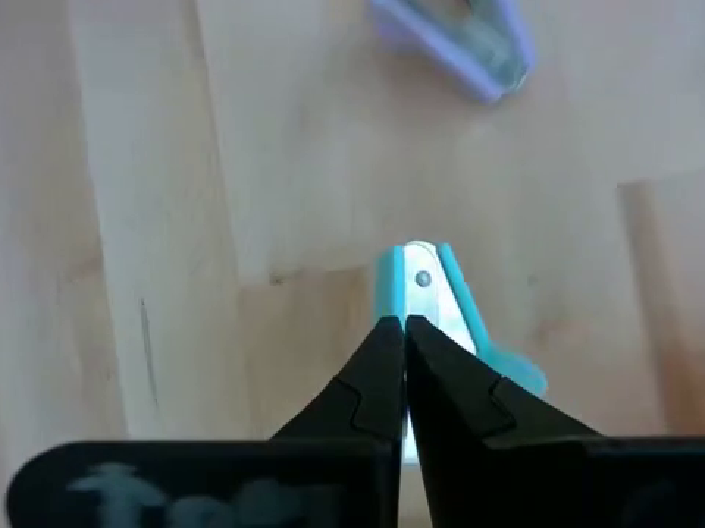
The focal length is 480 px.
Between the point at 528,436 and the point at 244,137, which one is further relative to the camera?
the point at 244,137

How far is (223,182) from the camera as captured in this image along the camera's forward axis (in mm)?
168

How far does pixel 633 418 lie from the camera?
0.504 feet

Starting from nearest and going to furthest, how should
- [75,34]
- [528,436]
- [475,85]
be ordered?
[528,436], [475,85], [75,34]

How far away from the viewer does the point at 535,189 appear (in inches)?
6.31

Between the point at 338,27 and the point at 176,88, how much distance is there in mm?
61

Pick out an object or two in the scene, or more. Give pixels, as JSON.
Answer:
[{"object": "small teal stapler remover", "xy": [423, 286]}]

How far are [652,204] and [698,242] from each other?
0.065 ft

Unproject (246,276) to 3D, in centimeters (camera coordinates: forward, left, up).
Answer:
(16.5, 3.6, -0.4)

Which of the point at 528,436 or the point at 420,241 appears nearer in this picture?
the point at 528,436

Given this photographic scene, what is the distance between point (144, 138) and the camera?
0.560 feet

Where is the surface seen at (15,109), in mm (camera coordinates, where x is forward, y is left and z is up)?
(175, 121, 56)

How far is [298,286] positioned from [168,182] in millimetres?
59

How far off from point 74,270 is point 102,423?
54mm

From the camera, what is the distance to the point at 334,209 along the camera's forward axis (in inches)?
6.48

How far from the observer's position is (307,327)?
0.534 feet

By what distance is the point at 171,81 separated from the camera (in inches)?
6.75

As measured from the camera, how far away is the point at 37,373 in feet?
0.552
